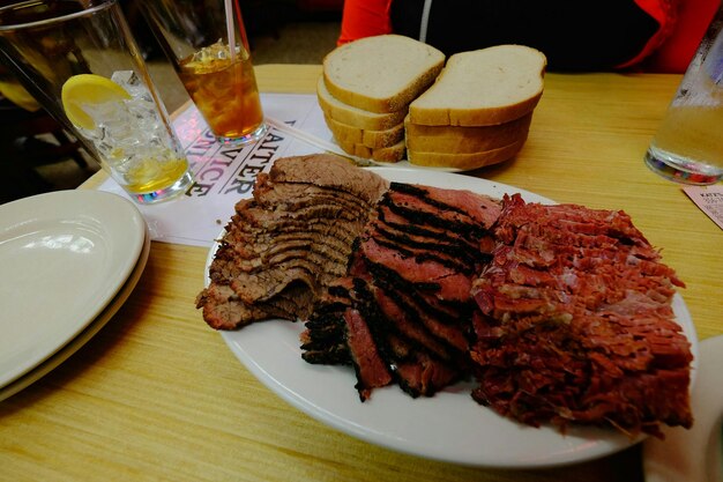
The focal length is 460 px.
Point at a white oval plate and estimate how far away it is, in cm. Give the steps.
Location: (408, 414)
Edges: (224, 338), (640, 438)
Span in pixels = √((640 - 224)² + (438 - 338)²) = 428 px
True span ≈ 25.0 cm
Depth = focal length · true span / span in pixels = 460 · 25.0 / 428 = 26.9 cm
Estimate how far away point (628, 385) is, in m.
0.241
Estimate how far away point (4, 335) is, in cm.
34.5
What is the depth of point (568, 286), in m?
0.275
